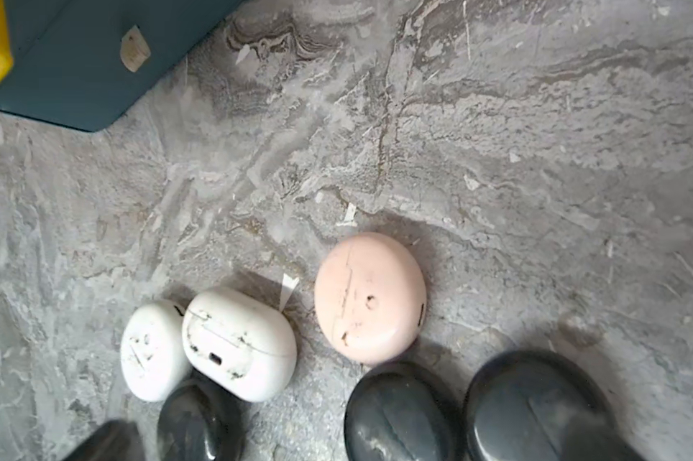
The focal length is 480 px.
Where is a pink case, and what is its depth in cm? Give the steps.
Pixel: (369, 297)
Endpoints: (315, 316), (425, 280)
Span in the image = √((425 − 315)² + (316 − 280)²) = 116 px
Actual span ≈ 4.9 cm
Depth = focal length × actual span ÷ span in the image = 480 × 4.9 ÷ 116 = 20.3 cm
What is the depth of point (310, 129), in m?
0.251
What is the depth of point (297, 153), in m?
0.253
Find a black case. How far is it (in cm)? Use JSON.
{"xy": [522, 432], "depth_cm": 15.6}
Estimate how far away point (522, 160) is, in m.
0.190
